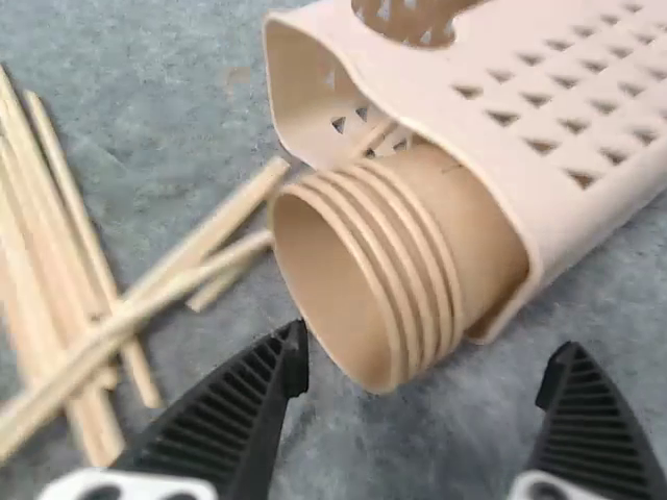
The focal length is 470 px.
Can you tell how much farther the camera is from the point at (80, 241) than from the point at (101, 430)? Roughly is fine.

Around 4 cm

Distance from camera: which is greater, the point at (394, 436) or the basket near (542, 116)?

The point at (394, 436)

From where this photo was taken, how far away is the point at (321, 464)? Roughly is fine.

Around 16 cm

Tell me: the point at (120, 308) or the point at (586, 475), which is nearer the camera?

The point at (586, 475)

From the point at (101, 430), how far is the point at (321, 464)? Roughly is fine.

Around 8 cm

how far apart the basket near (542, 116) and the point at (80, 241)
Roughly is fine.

Around 19 cm

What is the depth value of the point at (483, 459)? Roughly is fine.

Around 16 cm

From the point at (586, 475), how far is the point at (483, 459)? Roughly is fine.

Around 9 cm

